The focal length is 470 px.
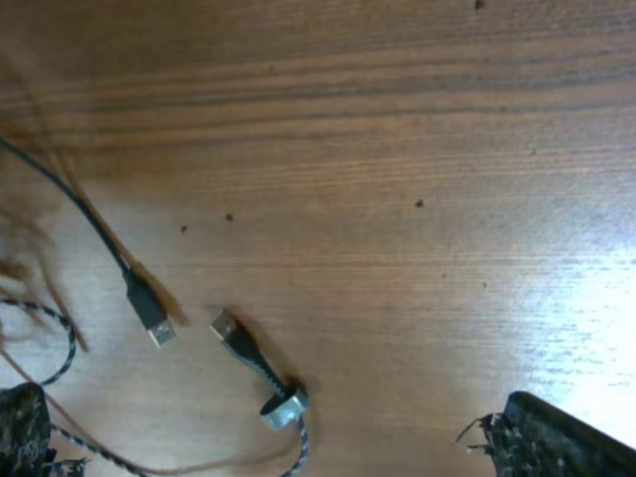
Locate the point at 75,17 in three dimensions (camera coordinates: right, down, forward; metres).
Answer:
(-0.120, -0.109, 0.219)

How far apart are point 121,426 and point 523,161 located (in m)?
0.310

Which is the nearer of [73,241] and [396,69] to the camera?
[396,69]

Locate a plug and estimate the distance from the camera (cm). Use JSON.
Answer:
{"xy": [228, 328], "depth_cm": 27.3}

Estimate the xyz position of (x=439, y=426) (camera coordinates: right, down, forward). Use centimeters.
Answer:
(7.1, 11.1, 28.1)

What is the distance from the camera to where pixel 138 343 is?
0.959 ft

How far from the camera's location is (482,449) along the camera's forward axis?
0.919ft

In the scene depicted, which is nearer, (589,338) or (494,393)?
(589,338)

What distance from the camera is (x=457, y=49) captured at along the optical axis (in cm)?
20.3

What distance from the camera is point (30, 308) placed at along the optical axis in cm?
29.6

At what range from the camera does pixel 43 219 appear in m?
0.267

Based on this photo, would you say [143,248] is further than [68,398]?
No

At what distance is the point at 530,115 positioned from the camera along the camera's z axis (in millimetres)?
209

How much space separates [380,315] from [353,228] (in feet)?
0.174

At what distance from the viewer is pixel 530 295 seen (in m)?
0.241

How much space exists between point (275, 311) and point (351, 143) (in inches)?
4.14

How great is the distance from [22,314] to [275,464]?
0.201 metres

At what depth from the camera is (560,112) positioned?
0.678 ft
